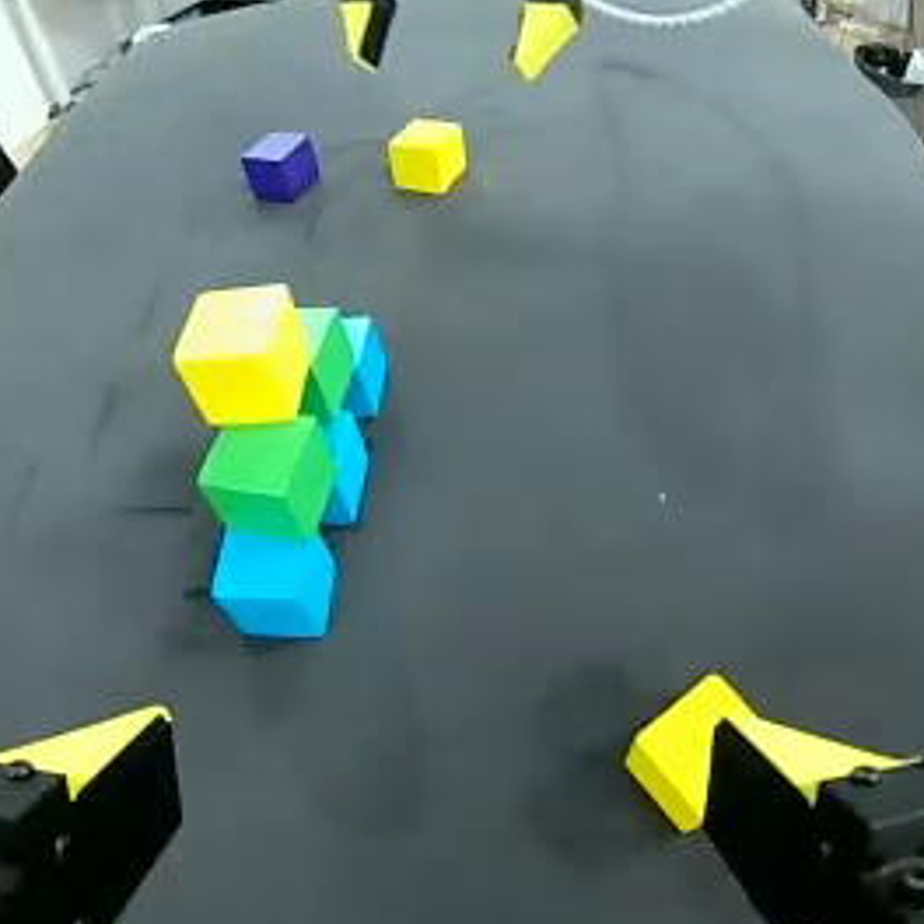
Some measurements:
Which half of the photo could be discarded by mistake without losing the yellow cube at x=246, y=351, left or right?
Right

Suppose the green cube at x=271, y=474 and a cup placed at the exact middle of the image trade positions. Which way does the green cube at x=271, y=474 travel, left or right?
Right

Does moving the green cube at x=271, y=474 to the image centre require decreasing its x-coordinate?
No

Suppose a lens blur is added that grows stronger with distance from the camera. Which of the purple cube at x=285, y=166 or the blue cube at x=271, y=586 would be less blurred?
The blue cube

